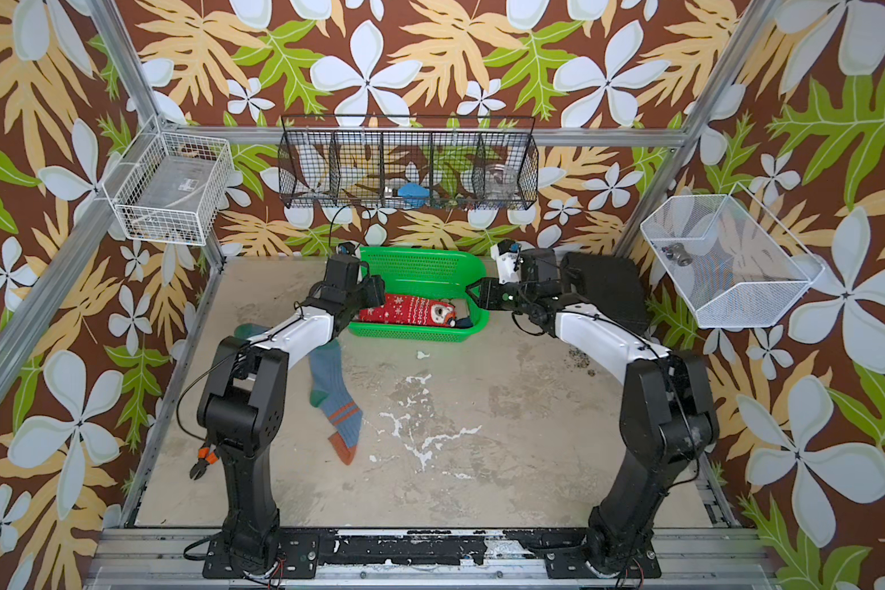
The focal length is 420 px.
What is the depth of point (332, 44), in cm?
81.4
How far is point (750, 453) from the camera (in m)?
0.796
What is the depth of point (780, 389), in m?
0.724
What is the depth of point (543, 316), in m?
0.709
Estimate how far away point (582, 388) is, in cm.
97.4
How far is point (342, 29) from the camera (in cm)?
79.5
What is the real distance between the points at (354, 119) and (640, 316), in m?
0.829
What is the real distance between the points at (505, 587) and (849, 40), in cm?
103.0
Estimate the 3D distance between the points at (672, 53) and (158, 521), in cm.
136.0
